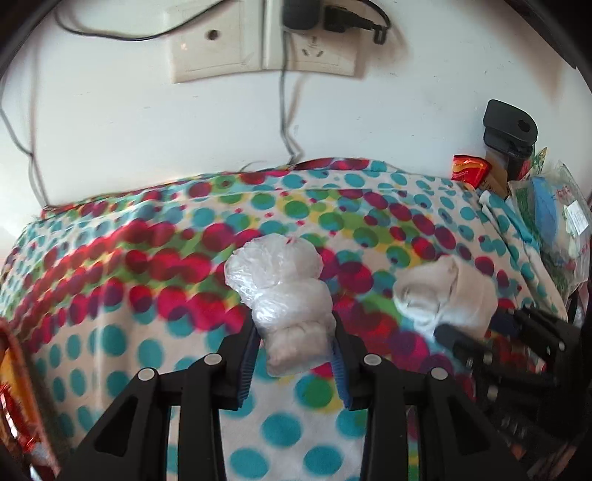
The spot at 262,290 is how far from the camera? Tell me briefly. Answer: Around 101 mm.
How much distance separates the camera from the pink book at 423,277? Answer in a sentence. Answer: I can't spot any pink book.
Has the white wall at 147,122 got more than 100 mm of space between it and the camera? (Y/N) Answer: Y.
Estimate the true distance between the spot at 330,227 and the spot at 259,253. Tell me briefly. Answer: Close to 108 mm.
